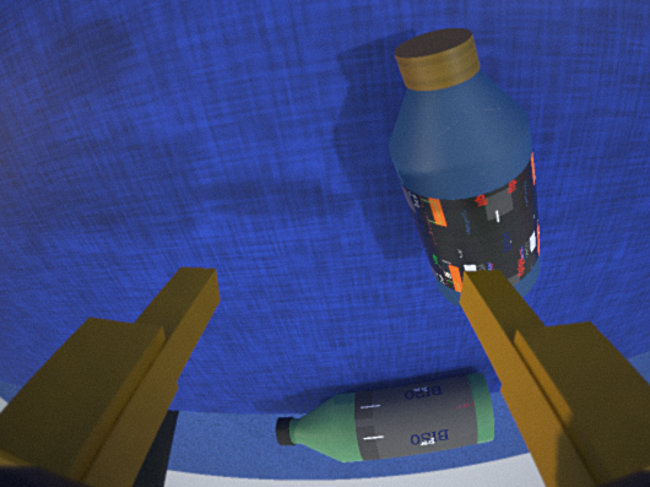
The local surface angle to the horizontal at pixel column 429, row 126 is 48 deg.
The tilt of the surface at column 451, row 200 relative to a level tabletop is 24 deg.
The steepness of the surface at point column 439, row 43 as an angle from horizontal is 90 deg.
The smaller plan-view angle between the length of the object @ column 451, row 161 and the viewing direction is 25 deg.
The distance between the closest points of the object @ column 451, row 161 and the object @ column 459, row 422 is 15.6 centimeters.
